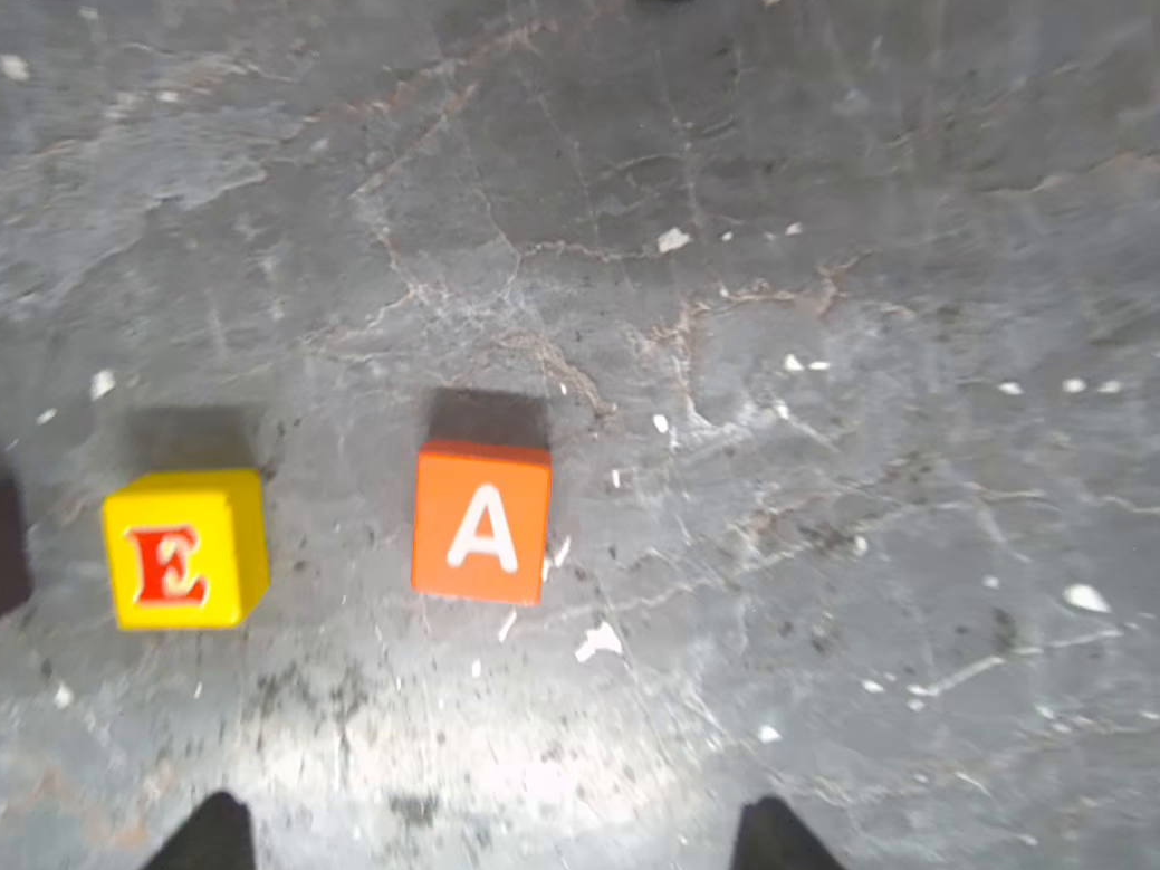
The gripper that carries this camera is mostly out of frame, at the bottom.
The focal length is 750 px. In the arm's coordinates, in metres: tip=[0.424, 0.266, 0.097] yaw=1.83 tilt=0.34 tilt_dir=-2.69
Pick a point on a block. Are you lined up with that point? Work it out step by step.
Block: pixel (480, 485)
Going straight down, the gripper lands at: (532, 599)
Offset right in the image: about -0.011 m
Offset up in the image: about 0.024 m
Image right, in the arm's axes = (cos(yaw), sin(yaw)) = (cos(1.83), sin(1.83)) = (-0.256, 0.967)
Image up, in the arm's axes = (-sin(yaw), cos(yaw)) = (-0.967, -0.256)
Move = offset right * image right + offset up * image up = -0.011 * (-0.256, 0.967) + 0.024 * (-0.967, -0.256) = (-0.020, -0.017) m
Target = tip + move = (0.424, 0.266) + (-0.020, -0.017) = (0.404, 0.249) m
Length of the move = sqrt((-0.020)^2 + (-0.017)^2) = 0.026 m
Lined up (within 0.02 m)? 0.026 >= 0.02, so no
